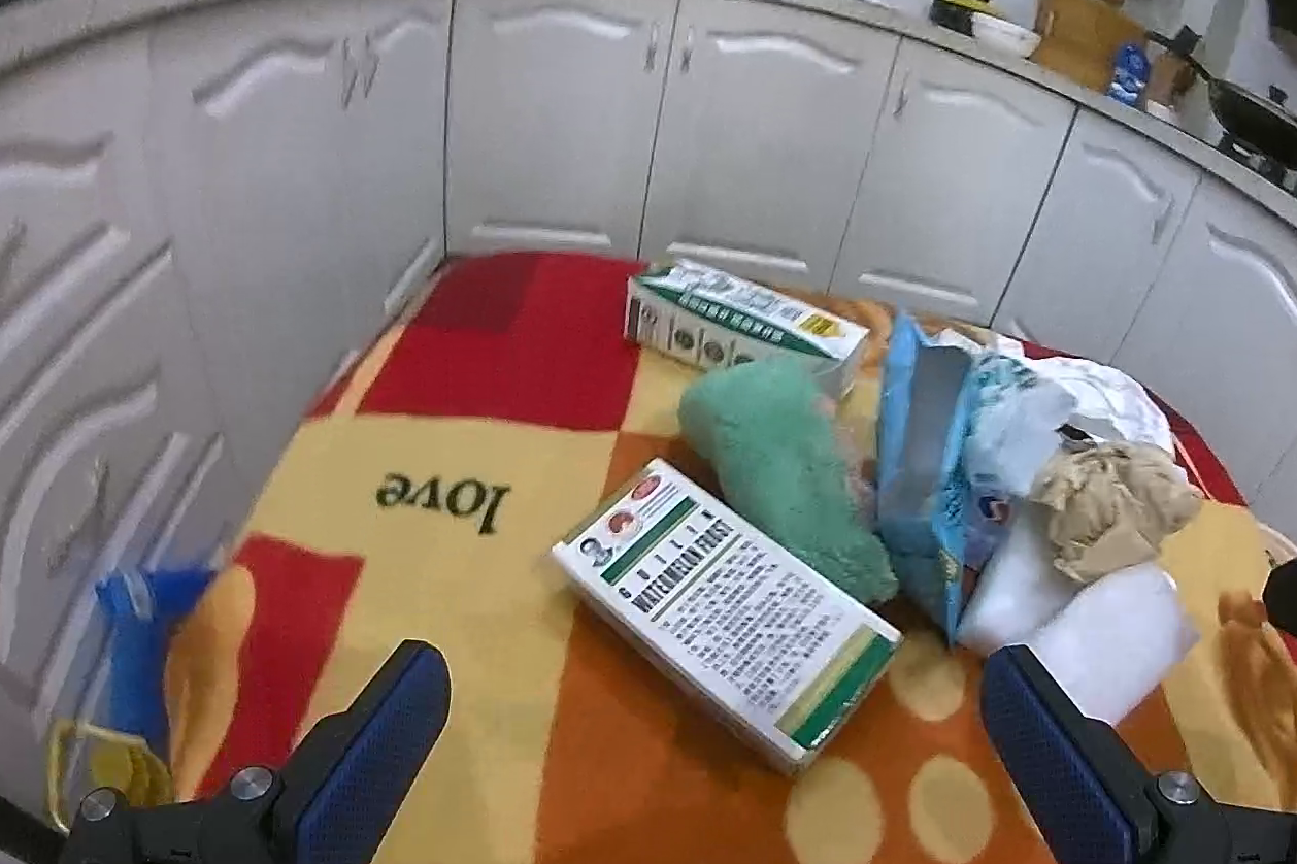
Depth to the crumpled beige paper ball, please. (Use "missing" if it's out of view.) 6.9 inches.
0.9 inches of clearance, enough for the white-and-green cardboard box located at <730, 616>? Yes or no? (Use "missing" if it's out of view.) No.
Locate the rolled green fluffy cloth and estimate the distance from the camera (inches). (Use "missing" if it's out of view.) <787, 466>, 8.6 inches
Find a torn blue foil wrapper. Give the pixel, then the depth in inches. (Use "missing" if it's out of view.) <931, 466>, 7.6 inches
